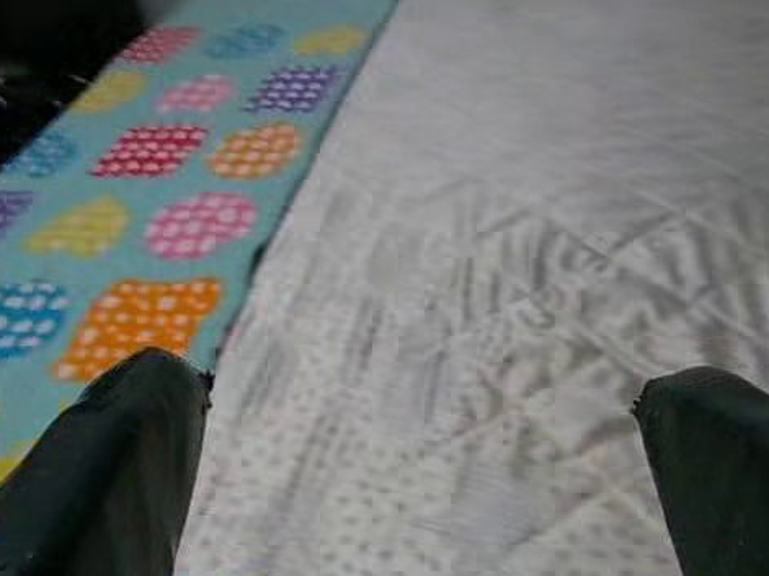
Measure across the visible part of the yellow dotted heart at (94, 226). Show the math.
Actual span ~ 10.5 cm
Edge pixels: (44, 252), (125, 211)
Apparent span = sqrt((125 - 44)**2 + (252 - 211)**2) = 91 px
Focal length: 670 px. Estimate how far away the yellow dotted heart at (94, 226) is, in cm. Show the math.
Distance = focal length * actual span / apparent span = 670 * 10.5 / 91 = 77.3 cm
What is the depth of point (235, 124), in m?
0.93
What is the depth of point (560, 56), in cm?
94.7
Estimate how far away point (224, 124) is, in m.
0.93
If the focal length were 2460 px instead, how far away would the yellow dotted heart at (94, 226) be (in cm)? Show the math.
Distance = focal length * actual span / apparent span = 2460 * 10.5 / 91 = 283.8 cm
